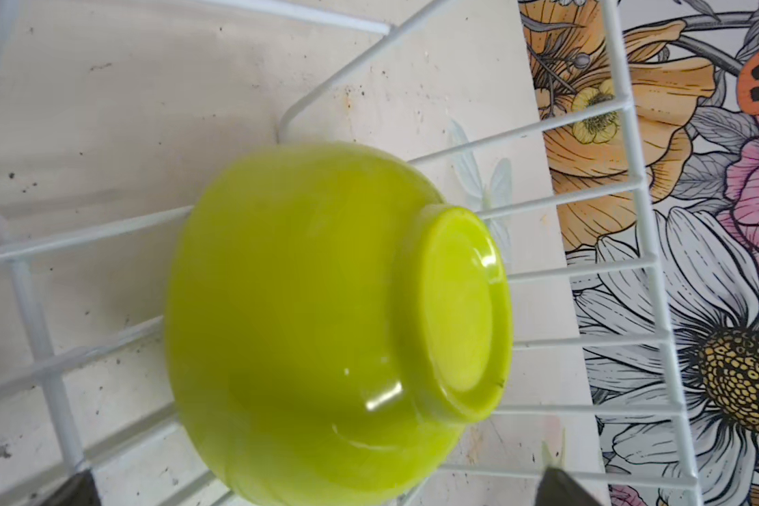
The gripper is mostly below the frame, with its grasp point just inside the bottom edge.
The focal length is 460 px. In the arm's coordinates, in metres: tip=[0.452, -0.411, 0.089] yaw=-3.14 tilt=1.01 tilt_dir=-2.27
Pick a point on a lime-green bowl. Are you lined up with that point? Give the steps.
Lime-green bowl: pixel (339, 308)
Spot straight below the gripper: (224, 477)
Gap right in the picture ≈ 0.003 m
Gap up in the picture ≈ 0.037 m
Picture right, in the arm's axes = (cos(yaw), sin(yaw)) = (cos(-3.14), sin(-3.14)) = (-1.000, -0.002)
Picture up, in the arm's axes = (-sin(yaw), cos(yaw)) = (0.002, -1.000)
Move = gap right * picture right + gap up * picture up = 0.003 * (-1.000, -0.002) + 0.037 * (0.002, -1.000) = (-0.003, -0.037) m
Goal = tip + move = (0.452, -0.411) + (-0.003, -0.037) = (0.449, -0.448) m
Length of the move = sqrt((-0.003)^2 + (-0.037)^2) = 0.037 m
Lined up (within 0.02 m)? 0.037 >= 0.02, so no
